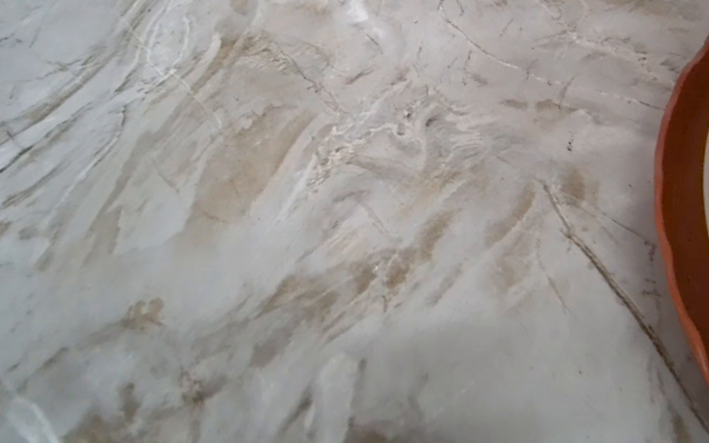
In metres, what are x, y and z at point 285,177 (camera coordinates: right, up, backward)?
(-0.024, 0.016, -0.219)

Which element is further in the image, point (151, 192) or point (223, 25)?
point (223, 25)

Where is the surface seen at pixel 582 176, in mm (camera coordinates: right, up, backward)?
(81, 15, -194)

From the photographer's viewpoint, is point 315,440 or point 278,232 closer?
point 315,440

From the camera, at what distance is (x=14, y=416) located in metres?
0.20

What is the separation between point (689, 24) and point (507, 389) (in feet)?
0.54

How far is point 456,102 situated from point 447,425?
0.369ft

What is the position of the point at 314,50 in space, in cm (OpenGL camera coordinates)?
(-1.6, 7.1, -25.0)

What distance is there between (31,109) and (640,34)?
262 mm

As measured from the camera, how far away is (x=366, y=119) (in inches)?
8.88

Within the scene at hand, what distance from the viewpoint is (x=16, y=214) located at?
0.774 ft

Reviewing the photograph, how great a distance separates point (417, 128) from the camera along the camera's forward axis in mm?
218

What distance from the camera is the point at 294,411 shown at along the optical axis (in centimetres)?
17.8

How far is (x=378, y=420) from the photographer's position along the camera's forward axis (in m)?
0.17

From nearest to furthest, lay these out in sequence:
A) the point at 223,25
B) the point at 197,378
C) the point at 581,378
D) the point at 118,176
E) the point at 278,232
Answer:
the point at 581,378 → the point at 197,378 → the point at 278,232 → the point at 118,176 → the point at 223,25

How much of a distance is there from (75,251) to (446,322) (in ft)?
0.44

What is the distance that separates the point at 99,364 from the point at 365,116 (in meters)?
0.12

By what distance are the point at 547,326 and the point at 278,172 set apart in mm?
110

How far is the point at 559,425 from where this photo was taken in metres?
0.16

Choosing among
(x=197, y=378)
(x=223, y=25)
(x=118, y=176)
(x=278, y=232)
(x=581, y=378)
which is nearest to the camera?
(x=581, y=378)

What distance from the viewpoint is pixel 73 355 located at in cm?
20.1

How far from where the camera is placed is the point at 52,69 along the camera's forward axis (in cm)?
27.5

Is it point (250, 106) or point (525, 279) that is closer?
point (525, 279)
